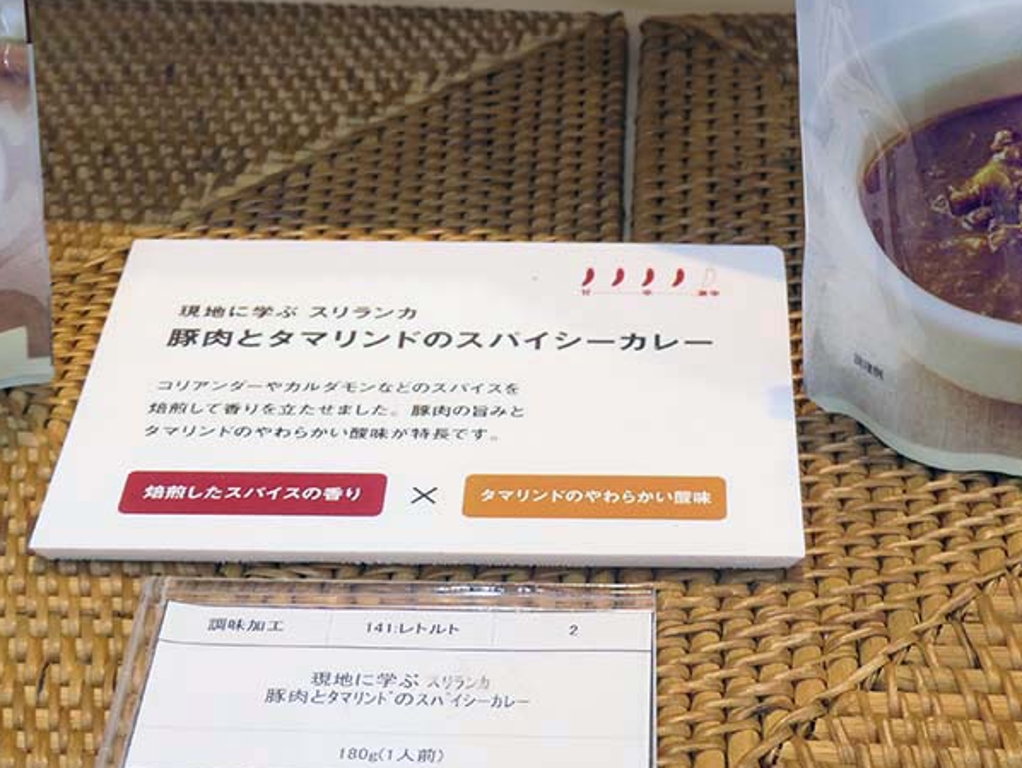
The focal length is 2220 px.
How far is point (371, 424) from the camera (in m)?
0.482
